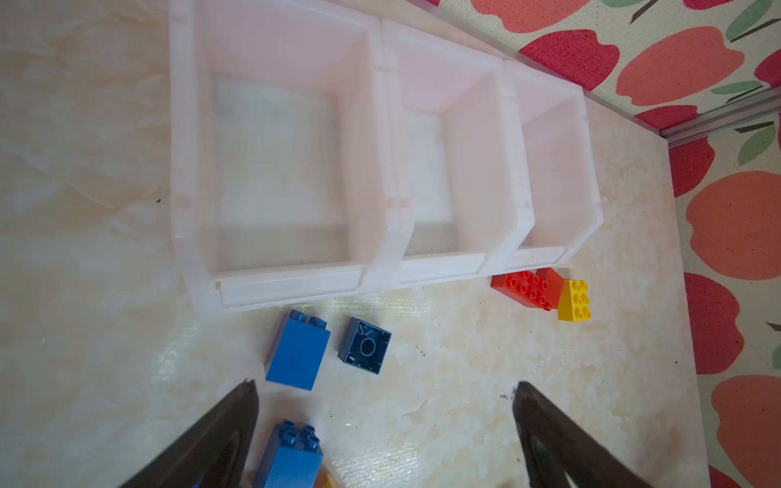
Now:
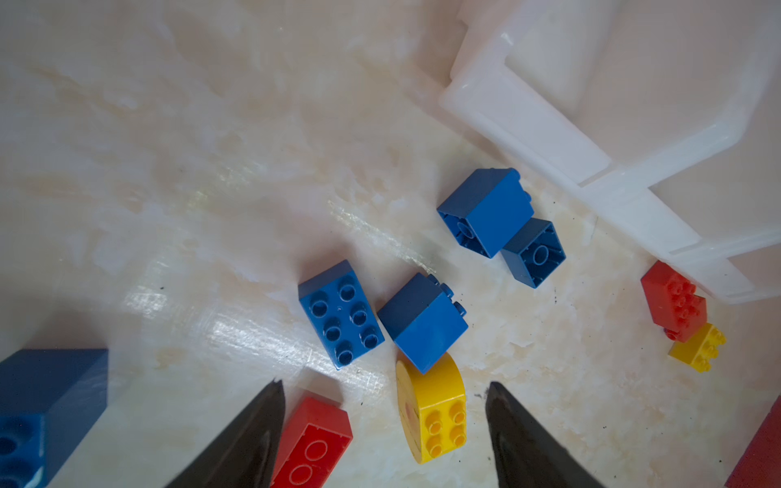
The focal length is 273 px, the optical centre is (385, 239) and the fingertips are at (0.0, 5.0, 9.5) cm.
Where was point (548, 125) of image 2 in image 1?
[289, 282]
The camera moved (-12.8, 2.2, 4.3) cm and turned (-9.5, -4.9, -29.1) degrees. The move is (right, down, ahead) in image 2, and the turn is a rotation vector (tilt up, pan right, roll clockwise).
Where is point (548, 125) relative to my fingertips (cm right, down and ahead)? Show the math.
Same point in image 1: (289, 282)
Lens distortion: small
With the camera's turn undone = (289, 282) rotated by (9.5, 4.9, 29.1) degrees = (316, 193)
Shift in x = 316 − 548 = -232 px
Pixels from centre = 316 − 385 = -69 px
Depth = (focal length × move right − pixels from centre × move ahead) / shift = (273 × (-12.8) − (-69) × 4.3) / (-232) = (-3494.4 − (-296.7)) / (-232) = -3197.7 / (-232) = 13.8 cm
Right of the camera ≈ 8.3 cm
Down from the camera ≈ -5.4 cm
Offset = (right, down, depth) − fingertips = (8.3, -5.4, 13.8) − (0.0, 5.0, 9.5) = (8.3, -10.4, 4.3) cm
If I closed now, would that point be between the fingertips? no
